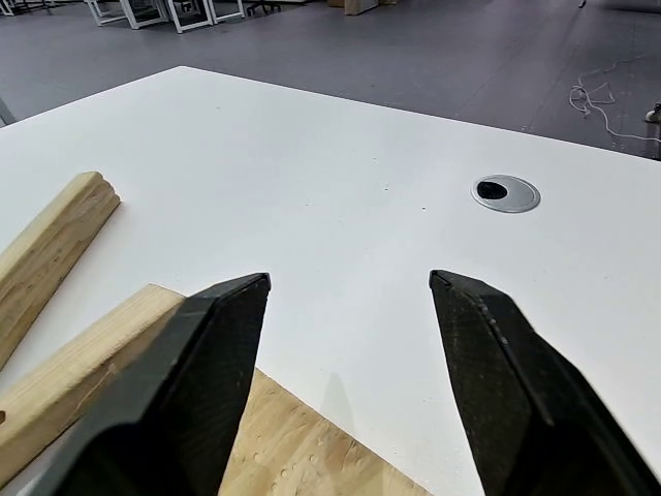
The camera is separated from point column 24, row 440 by 15.3 cm.
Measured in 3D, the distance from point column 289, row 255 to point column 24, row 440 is 18.2 cm.
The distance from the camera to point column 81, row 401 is 17.0 cm.
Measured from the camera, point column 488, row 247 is 24.6 cm away.
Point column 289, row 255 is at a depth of 25.5 cm.
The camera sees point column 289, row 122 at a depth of 43.4 cm.
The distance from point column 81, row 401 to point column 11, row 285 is 12.0 cm.
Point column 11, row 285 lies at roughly 21.9 cm from the camera.
